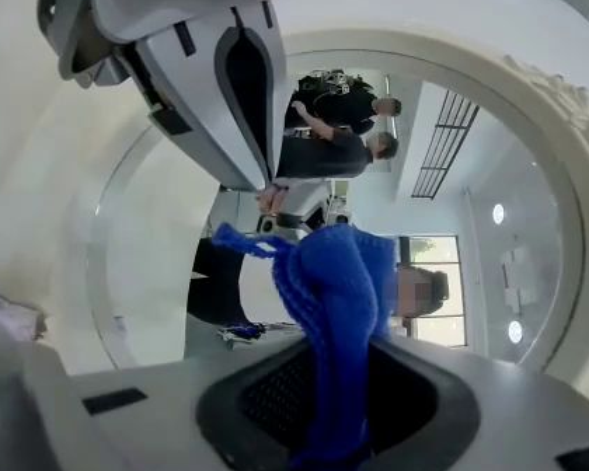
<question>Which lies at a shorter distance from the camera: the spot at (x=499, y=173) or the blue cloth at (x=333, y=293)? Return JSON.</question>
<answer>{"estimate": "blue cloth at (x=333, y=293)"}</answer>
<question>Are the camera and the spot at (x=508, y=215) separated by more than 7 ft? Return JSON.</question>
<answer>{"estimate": true}</answer>
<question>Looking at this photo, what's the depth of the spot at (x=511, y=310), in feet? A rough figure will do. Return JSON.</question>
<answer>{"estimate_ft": 11}</answer>
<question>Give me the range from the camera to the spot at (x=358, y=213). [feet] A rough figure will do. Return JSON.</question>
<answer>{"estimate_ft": 21}</answer>
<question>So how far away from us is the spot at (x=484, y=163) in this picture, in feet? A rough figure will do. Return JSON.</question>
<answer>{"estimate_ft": 13}</answer>
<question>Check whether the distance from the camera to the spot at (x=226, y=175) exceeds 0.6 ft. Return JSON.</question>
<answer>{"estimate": false}</answer>
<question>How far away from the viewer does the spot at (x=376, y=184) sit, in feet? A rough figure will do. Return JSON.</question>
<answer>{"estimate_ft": 20}</answer>
